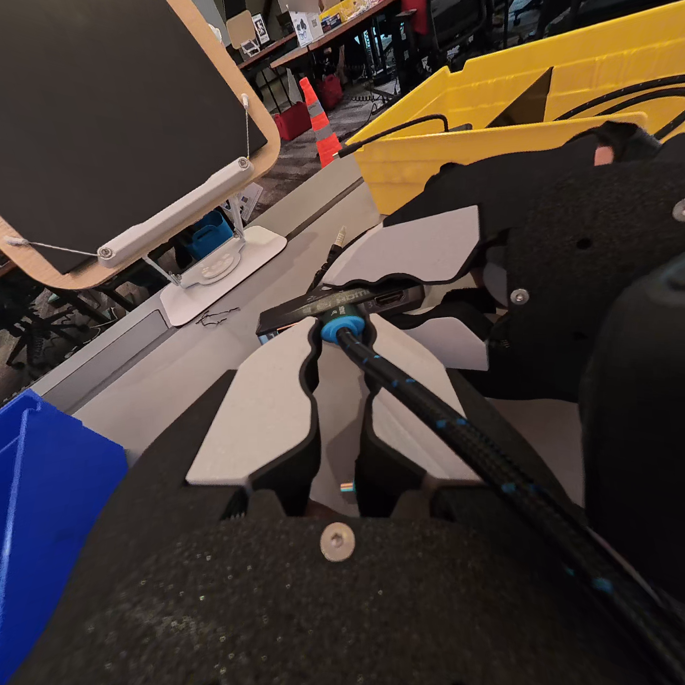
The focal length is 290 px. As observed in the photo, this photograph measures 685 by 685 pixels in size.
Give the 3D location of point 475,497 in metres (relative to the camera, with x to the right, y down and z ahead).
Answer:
(0.027, 0.032, 0.059)

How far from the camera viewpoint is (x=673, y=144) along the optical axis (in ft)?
0.24

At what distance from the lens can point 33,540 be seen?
0.509 ft

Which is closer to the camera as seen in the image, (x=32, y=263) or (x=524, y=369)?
(x=524, y=369)

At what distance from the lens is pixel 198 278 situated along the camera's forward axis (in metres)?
0.50

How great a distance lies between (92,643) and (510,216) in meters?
0.14

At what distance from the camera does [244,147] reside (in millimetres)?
362

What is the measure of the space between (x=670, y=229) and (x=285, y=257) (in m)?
0.42

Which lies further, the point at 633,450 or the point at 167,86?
the point at 167,86

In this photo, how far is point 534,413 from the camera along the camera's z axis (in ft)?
0.62

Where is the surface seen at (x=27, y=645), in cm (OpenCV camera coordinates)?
(-13.3, 12.8, 12.2)

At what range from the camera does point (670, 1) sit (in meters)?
1.11

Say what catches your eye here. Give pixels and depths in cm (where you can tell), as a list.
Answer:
- blue bin [44, 519]: 17.0 cm
- grey table [155, 363]: 39.4 cm
- black HDMI switch [296, 313]
- black-and-blue braided HDMI cable [463, 426]
- white stand [222, 274]: 47.6 cm
- yellow bin [463, 157]

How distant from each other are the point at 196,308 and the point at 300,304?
35.2 cm

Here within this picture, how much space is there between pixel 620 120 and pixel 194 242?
2113 millimetres

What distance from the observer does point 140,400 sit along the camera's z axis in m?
0.35

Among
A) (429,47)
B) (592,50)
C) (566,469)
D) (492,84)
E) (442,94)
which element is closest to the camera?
(566,469)

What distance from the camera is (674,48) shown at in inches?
10.50
